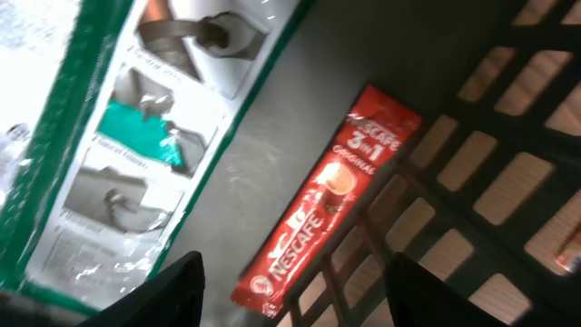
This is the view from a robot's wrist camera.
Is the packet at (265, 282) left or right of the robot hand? Should be left.
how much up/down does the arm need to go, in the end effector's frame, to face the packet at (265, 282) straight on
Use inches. Should be 2.9 inches down.
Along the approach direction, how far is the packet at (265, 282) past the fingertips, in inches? Approx. 2.4 inches.
